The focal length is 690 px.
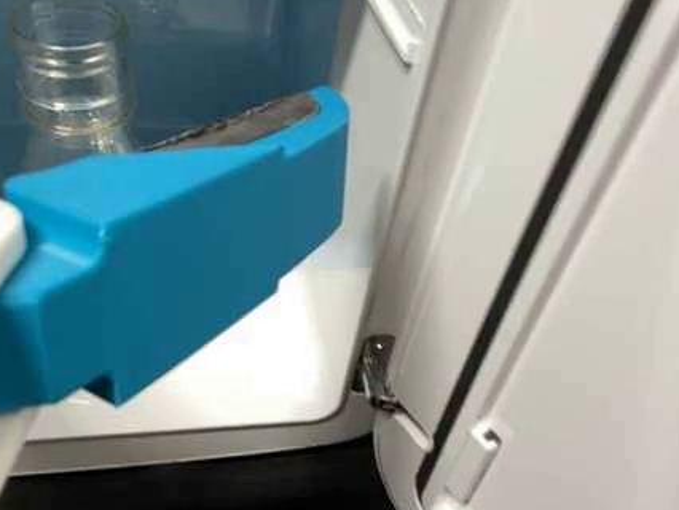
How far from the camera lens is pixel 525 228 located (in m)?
0.186

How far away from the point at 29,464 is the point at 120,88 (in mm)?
152

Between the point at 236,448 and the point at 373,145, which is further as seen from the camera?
the point at 236,448

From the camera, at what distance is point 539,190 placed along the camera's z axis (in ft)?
0.585

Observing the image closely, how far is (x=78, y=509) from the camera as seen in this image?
27.1 cm

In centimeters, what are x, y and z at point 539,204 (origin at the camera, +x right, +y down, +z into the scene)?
(5.1, -1.3, 18.0)

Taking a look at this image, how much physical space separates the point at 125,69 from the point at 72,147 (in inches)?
1.24

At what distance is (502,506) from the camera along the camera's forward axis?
0.795ft

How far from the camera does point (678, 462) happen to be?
7.13 inches

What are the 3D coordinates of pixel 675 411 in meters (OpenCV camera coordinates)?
(0.080, 0.038, 0.176)

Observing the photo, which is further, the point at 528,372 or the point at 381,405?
the point at 381,405

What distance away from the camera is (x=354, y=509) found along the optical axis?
288 mm

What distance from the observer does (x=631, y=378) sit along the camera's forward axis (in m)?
0.182

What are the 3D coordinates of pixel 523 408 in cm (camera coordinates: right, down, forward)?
(5.5, 4.6, 21.6)

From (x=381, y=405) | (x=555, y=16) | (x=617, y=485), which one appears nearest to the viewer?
(x=555, y=16)

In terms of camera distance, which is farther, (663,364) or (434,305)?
(434,305)

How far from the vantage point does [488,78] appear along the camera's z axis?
17.8 cm

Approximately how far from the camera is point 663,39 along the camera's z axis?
0.140 metres

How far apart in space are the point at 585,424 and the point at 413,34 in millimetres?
117

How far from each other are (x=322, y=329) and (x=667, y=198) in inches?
6.87

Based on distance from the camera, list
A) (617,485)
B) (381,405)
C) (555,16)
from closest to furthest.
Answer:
(555,16), (617,485), (381,405)

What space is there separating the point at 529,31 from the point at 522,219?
0.049 meters

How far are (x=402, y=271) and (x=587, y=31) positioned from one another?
4.08 inches
